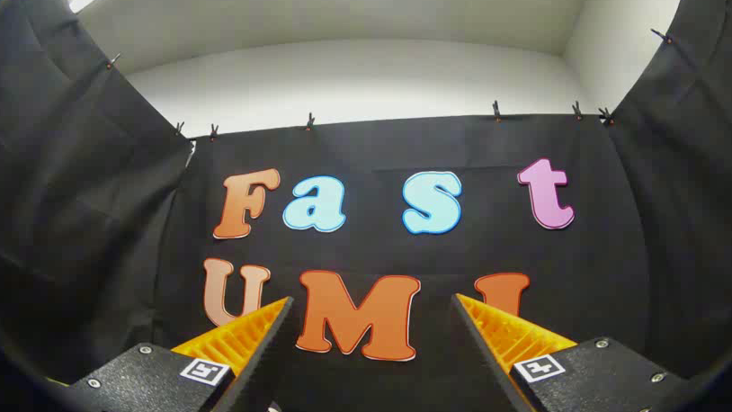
| farthest of point <422, 4> and point <478, 237> | point <422, 4> |
| more distant of point <513, 292> / point <332, 101> | point <332, 101> |
| which nearer point <388, 277> vs point <248, 87> | point <388, 277> |
| viewer distance to point <356, 373> | 72cm |
| point <356, 373> distance from point <478, 237> | 58cm |
| point <332, 101>–point <422, 4> distance | 102cm |
